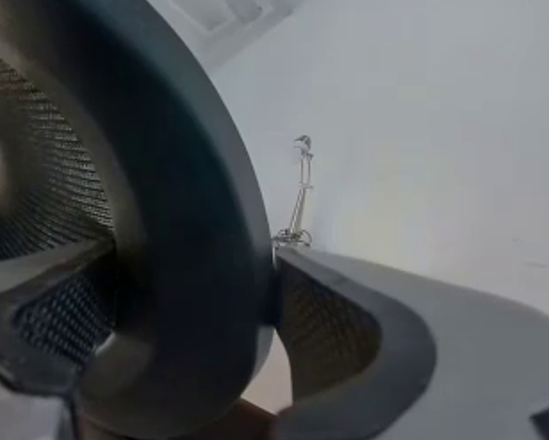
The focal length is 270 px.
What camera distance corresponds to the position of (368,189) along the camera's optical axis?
1089 mm

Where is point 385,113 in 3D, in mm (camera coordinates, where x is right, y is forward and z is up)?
(469, 1043, 399)

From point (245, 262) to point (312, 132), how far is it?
3.772 ft

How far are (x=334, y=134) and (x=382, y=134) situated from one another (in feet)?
0.640

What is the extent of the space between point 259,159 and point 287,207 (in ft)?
0.843

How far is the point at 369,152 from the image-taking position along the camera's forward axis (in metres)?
1.078

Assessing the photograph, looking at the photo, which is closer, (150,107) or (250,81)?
(150,107)

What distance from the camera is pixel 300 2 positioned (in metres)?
1.118

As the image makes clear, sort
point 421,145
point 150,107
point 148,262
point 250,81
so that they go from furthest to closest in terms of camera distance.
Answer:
1. point 250,81
2. point 421,145
3. point 148,262
4. point 150,107

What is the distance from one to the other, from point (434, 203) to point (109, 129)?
3.747ft

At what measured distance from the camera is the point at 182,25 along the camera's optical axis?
3.752 ft

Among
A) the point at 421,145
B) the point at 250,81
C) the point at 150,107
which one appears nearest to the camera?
the point at 150,107

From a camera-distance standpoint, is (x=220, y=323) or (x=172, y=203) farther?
(x=220, y=323)

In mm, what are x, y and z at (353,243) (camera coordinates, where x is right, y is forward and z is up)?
(306, 1113, -96)

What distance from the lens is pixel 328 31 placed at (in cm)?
108.7

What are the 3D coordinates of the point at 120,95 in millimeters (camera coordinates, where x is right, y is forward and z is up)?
(-35, 51, 27)

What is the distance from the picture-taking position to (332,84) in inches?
43.55

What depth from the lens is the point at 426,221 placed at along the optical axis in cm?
101.8

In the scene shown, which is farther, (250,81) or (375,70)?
(250,81)

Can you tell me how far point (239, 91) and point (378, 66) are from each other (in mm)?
680

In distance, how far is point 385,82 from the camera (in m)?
1.030

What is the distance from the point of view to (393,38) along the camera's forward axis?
99.7cm

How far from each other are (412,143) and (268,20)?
95.7 centimetres
